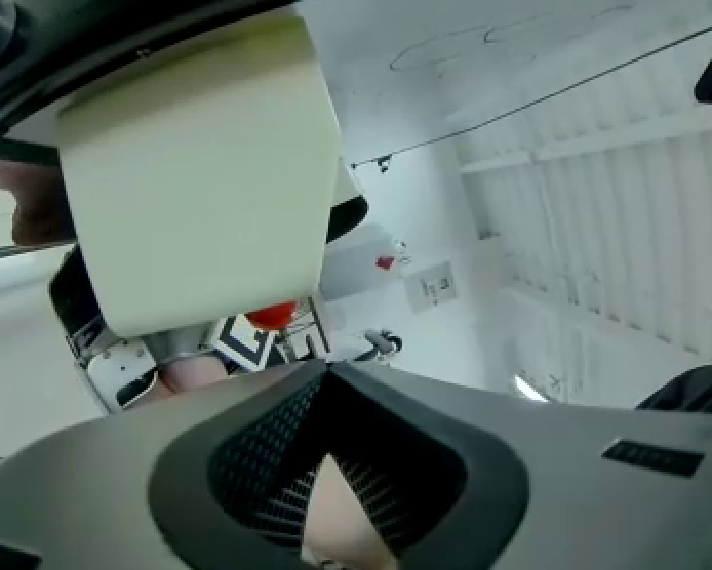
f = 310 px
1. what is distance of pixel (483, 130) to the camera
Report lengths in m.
approximately 3.03 metres
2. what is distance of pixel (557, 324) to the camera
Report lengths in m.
approximately 3.21 metres
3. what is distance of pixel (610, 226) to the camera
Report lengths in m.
approximately 1.99 metres
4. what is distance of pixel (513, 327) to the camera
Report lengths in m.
approximately 4.23 metres
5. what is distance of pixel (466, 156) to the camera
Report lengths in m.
approximately 3.51 metres
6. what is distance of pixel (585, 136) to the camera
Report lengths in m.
approximately 1.69 metres
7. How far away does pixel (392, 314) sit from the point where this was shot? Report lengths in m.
approximately 3.79 metres
